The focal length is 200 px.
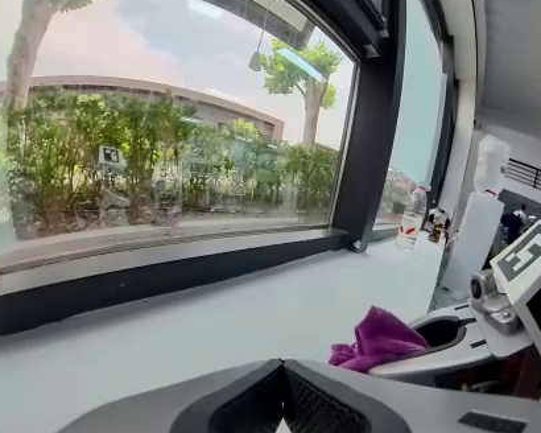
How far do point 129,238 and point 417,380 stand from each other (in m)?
0.395

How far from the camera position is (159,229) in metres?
0.320

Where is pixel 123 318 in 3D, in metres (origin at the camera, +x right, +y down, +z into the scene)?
(-0.183, 0.115, 0.190)

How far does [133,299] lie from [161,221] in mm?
142

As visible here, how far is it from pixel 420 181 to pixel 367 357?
1.809 metres

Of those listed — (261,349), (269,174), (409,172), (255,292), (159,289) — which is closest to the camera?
(261,349)

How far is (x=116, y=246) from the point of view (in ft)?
0.883

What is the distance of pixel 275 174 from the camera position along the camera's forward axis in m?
0.473

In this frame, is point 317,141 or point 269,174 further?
point 317,141

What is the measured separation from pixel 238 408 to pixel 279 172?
0.464m

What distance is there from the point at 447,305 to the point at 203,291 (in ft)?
5.398

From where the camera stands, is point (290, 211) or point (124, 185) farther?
point (290, 211)

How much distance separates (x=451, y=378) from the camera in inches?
2.94

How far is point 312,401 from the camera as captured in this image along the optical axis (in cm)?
5.7

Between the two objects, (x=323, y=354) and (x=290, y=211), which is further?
(x=290, y=211)

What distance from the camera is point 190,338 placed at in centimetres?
18.7

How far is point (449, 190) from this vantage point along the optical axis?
202.8cm

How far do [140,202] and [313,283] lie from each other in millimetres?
332

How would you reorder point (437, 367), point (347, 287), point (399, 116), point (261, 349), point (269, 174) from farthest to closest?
point (399, 116)
point (269, 174)
point (347, 287)
point (261, 349)
point (437, 367)

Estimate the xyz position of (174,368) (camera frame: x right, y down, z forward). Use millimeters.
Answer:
(-95, 141, 145)

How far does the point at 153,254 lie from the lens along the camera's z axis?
0.267m

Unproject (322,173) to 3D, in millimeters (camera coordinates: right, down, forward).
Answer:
(150, -128, 582)

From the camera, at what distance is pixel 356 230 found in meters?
0.570
